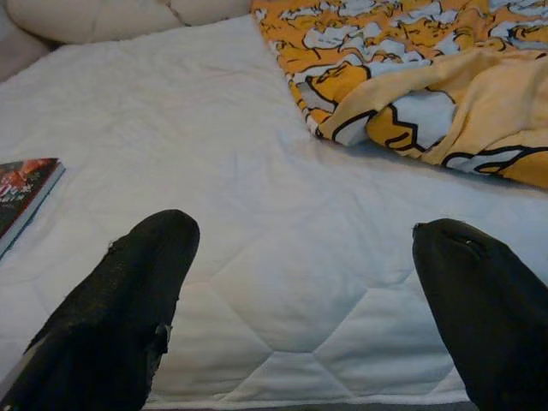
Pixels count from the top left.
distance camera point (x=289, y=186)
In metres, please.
Point (x=289, y=186) sits about 0.423 metres away.
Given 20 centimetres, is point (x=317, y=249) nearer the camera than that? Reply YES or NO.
NO
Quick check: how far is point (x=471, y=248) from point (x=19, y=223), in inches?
That's roughly 19.6 inches.
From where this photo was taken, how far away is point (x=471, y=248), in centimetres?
Point (x=471, y=248) sits about 7.6 centimetres away.
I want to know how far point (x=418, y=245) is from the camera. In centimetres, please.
It's 10.1 centimetres away.
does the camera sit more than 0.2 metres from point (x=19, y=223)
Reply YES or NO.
YES
